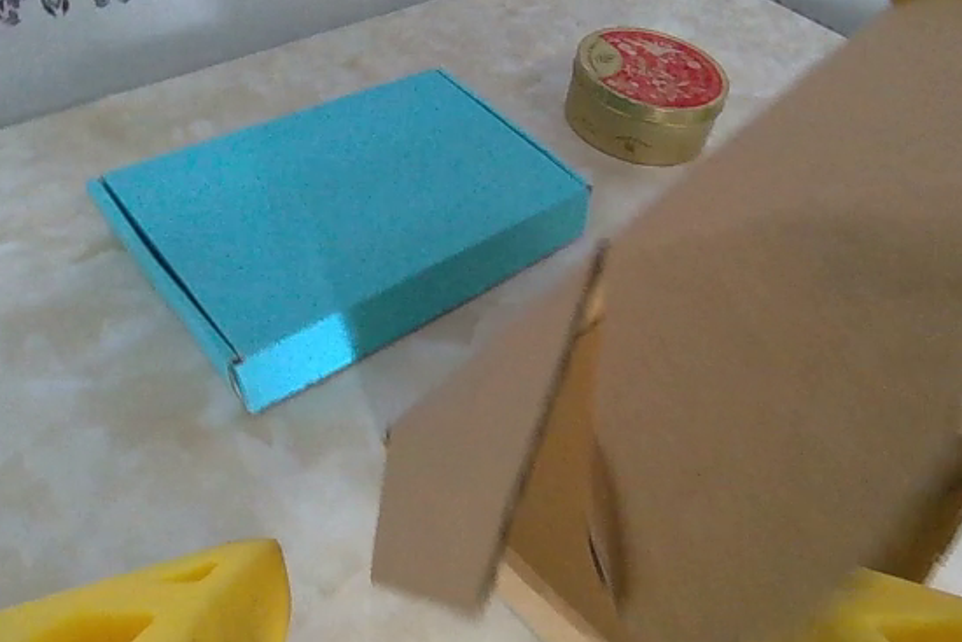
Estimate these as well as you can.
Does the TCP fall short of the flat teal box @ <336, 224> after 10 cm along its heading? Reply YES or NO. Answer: YES
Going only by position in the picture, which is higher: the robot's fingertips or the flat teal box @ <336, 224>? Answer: The flat teal box @ <336, 224> is higher in the picture.
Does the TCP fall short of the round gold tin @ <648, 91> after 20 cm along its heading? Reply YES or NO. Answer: YES
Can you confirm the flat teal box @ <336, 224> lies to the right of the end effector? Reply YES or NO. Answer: NO
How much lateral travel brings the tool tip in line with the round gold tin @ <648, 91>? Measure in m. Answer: Around 0.080 m right.
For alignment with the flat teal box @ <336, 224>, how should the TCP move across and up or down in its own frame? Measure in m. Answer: Go 0.079 m left and 0.021 m down.
